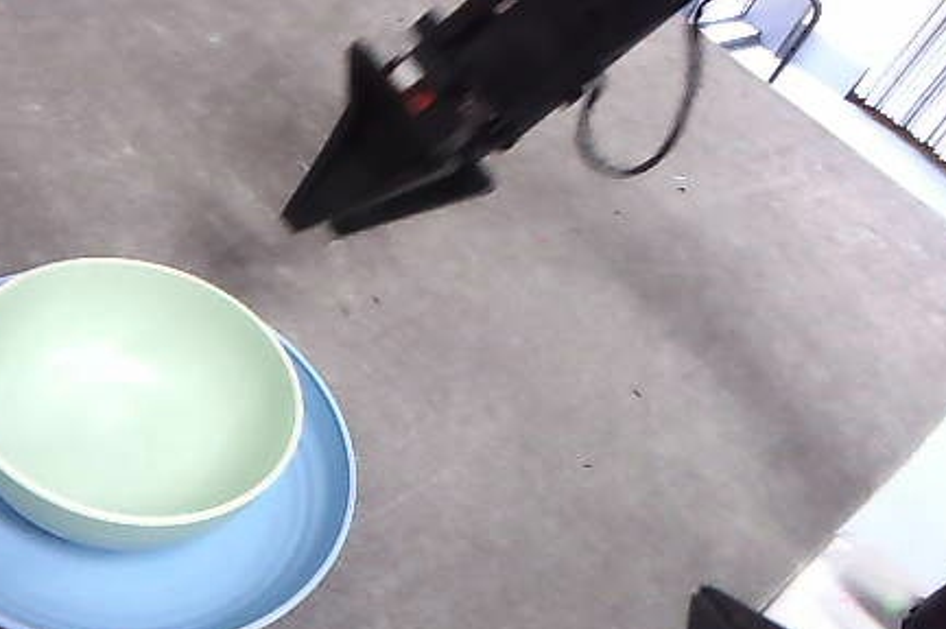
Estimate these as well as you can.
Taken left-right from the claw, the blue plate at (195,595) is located 5.6 cm left.
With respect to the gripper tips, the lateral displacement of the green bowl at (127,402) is 9.3 cm left.
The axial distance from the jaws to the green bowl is 31.0 cm.
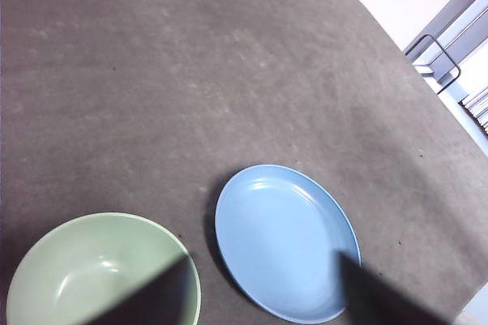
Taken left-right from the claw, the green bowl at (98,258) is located 15.0 cm left.
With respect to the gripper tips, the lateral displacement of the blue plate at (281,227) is 1.9 cm right.
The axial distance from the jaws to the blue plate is 30.3 cm.
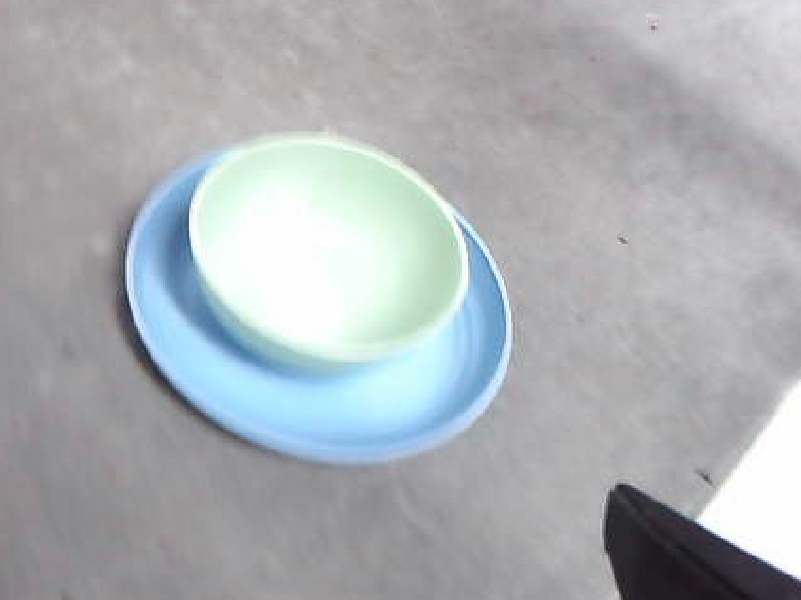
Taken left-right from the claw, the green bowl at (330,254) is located 1.8 cm right.
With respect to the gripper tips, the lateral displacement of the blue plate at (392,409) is 4.6 cm right.
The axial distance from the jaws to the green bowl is 34.6 cm.
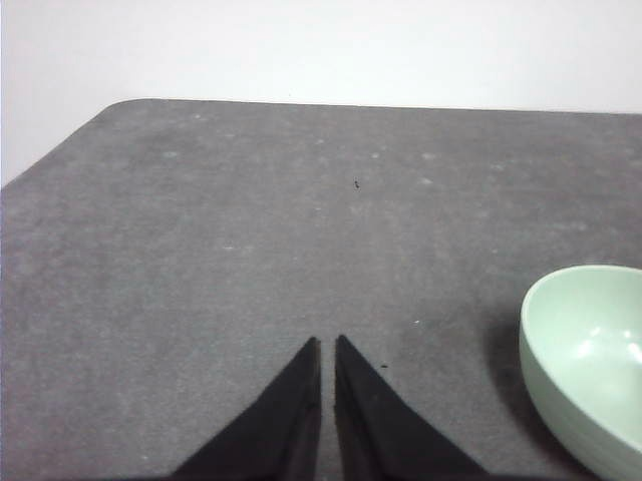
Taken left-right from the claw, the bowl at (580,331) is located 15.0 cm right.
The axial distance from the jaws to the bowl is 13.3 cm.
